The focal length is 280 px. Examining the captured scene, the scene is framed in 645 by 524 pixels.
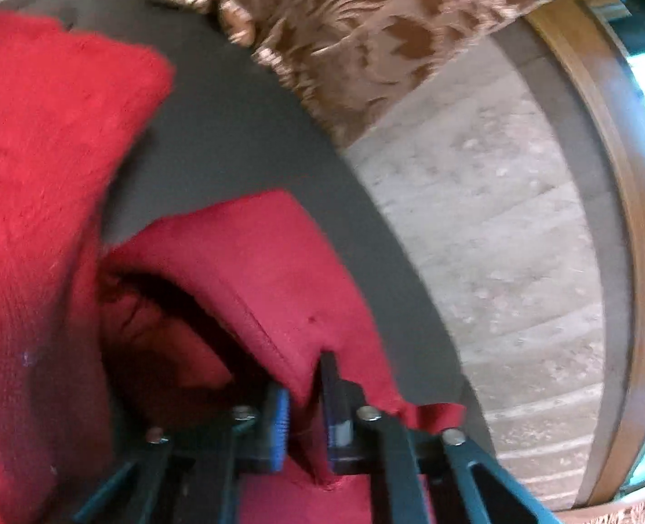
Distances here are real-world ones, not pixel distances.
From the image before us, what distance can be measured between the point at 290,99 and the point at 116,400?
334mm

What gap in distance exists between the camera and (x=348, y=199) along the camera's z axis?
0.29 metres

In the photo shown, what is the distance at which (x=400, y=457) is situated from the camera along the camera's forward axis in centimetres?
5.5

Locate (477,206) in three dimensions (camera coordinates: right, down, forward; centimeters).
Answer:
(19.9, -7.3, 31.6)

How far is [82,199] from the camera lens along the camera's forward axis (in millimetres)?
73

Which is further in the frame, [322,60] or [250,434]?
[322,60]

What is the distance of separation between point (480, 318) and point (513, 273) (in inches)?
3.56

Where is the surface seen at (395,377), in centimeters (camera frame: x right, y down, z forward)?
(6.9, 10.5, 23.7)

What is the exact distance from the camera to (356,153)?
14.68 inches

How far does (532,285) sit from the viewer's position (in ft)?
1.01

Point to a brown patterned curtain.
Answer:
(381, 35)

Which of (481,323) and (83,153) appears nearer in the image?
(83,153)

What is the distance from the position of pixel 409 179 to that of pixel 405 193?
0.067 ft

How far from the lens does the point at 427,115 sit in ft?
0.98

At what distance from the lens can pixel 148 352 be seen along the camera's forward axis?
0.10m

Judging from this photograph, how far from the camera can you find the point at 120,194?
126mm

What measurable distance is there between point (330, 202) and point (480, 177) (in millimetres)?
199
